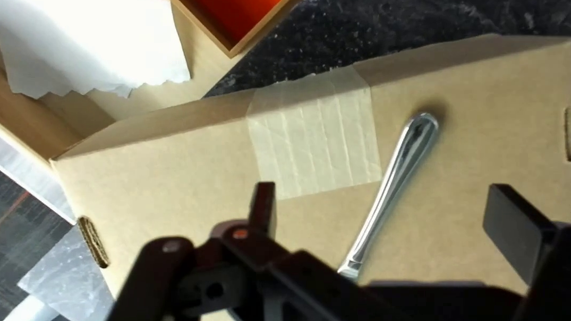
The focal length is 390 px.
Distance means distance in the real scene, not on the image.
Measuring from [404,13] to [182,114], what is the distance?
0.588 ft

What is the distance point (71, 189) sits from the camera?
0.25 m

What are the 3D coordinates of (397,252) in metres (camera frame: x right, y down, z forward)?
(0.075, 0.062, 0.259)

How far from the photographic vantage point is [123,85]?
458mm

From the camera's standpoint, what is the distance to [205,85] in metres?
0.46

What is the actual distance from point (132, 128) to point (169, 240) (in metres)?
0.19

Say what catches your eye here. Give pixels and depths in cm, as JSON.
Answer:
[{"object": "knife", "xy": [392, 179], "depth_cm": 23.5}]

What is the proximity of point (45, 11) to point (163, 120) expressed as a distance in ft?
0.86

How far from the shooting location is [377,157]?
238 millimetres

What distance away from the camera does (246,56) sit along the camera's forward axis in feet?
0.98

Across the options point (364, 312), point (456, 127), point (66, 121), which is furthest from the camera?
point (66, 121)

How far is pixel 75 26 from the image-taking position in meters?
0.43

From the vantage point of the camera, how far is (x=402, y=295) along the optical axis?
9.1cm

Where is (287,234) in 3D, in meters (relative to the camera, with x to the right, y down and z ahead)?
(0.001, 0.049, 0.256)

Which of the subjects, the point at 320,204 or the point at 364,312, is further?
the point at 320,204

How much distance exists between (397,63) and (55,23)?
373mm

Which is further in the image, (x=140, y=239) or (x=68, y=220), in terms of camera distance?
(x=68, y=220)

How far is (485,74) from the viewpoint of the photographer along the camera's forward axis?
223 millimetres
